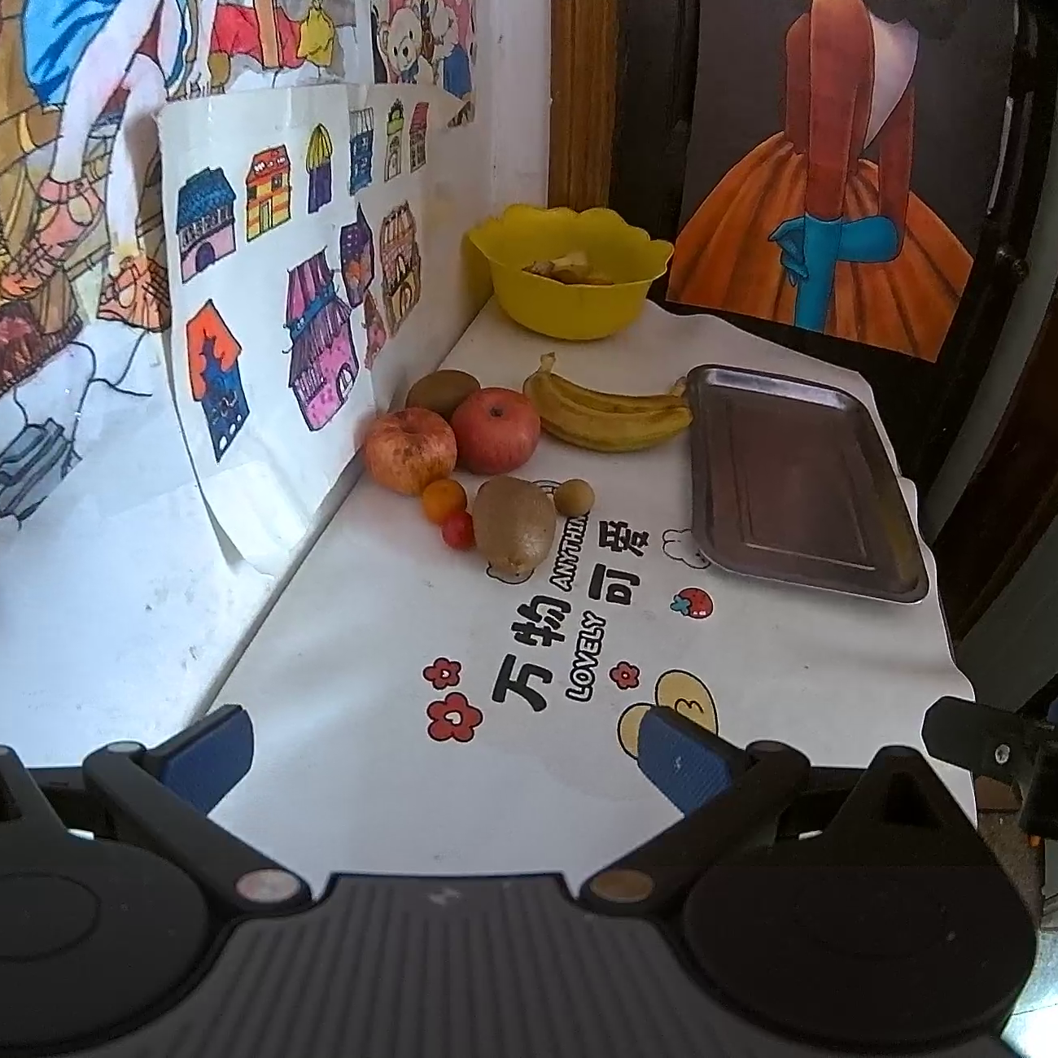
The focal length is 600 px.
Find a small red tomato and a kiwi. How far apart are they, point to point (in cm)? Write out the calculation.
Small red tomato: pixel (457, 531), depth ≈ 41.2 cm
Kiwi: pixel (512, 509), depth ≈ 38.7 cm
Gap across the image ≈ 3.7 cm
Depth gap = 41.2 - 38.7 = 2.5 cm
Straight-line distance = sqrt(gap across the image^2 + depth gap^2) = sqrt(3.7^2 + 2.5^2) = 4.5 cm
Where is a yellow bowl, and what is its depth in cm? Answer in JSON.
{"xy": [521, 237], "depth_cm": 64.3}
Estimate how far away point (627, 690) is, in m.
0.343
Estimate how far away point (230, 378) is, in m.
0.291
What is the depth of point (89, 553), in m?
0.224
